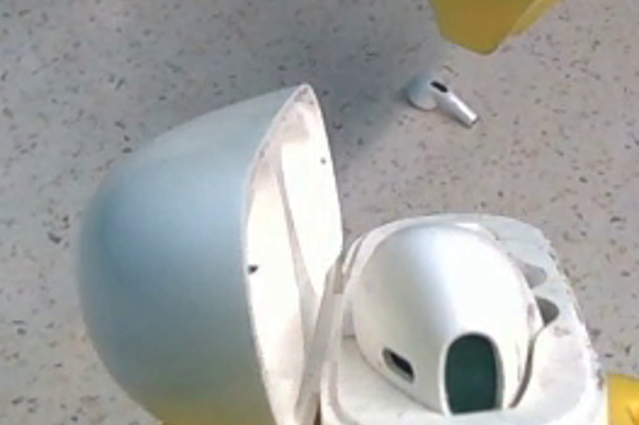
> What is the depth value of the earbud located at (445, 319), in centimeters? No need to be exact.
It's about 6 cm away.
